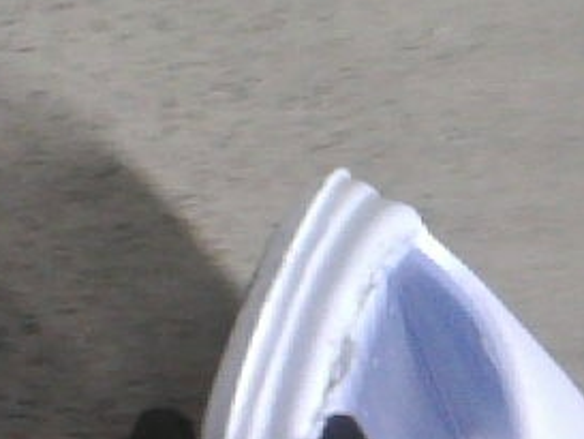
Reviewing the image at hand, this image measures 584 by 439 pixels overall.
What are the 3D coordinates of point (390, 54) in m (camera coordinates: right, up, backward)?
(0.031, 0.053, -0.336)

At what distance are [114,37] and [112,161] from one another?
0.090 ft

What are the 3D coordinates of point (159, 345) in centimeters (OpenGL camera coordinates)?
(-3.0, -2.8, -23.5)

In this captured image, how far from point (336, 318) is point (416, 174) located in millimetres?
234

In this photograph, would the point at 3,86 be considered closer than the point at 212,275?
Yes

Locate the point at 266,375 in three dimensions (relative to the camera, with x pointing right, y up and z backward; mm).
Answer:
(-3, -16, -107)

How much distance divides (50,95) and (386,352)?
0.310 feet

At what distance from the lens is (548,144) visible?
0.453m

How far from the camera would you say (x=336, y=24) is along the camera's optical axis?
1.012 ft

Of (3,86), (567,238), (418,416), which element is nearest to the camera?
(418,416)

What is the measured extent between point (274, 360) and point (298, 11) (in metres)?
0.196

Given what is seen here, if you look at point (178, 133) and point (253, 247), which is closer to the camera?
point (178, 133)

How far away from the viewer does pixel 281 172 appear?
28.1 cm

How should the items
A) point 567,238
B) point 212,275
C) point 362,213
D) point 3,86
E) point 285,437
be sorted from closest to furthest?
point 285,437
point 362,213
point 3,86
point 212,275
point 567,238

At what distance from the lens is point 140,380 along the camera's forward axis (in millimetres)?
229

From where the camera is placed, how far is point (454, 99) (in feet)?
1.229

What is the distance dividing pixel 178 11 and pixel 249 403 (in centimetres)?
15.9

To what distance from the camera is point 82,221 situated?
0.216 meters

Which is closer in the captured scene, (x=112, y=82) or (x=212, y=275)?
(x=112, y=82)

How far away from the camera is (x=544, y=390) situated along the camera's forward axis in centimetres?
16.4

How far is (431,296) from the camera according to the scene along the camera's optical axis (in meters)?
0.156

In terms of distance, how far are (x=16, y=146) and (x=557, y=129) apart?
1.016 ft

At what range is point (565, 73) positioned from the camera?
475 millimetres
